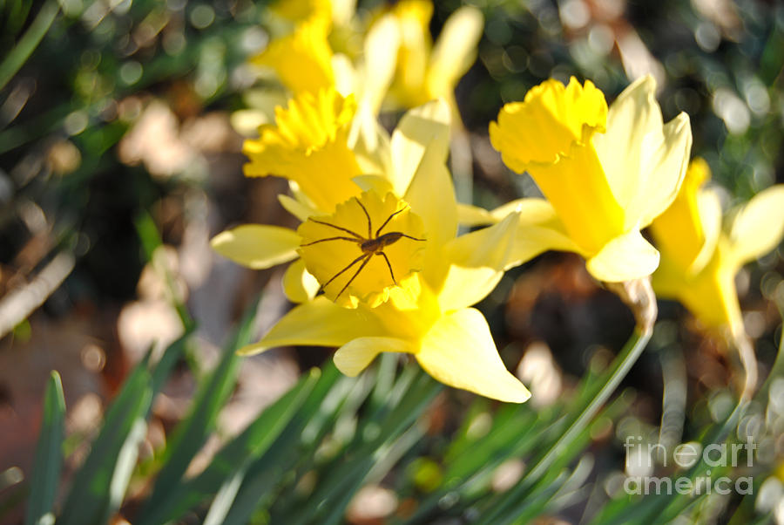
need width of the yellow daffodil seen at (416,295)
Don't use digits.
Eighty-two millimetres
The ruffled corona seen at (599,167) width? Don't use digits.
Forty millimetres
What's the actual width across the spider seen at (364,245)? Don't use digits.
Twenty-eight millimetres
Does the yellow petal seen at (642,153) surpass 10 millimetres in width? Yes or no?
Yes
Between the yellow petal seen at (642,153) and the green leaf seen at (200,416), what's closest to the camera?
The yellow petal
